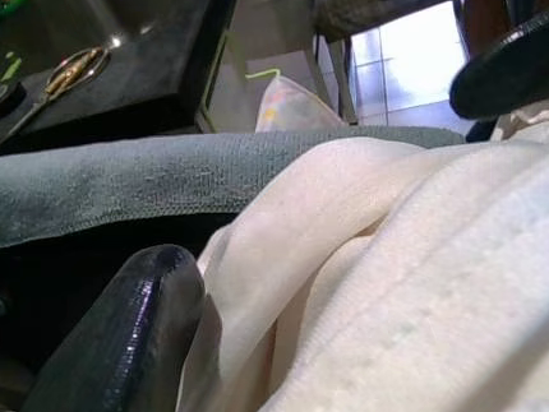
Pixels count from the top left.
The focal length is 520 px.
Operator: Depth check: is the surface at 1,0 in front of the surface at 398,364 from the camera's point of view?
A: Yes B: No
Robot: B
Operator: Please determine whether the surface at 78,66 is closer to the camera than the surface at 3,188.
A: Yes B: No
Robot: B
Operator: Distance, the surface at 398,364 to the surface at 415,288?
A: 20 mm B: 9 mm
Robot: B
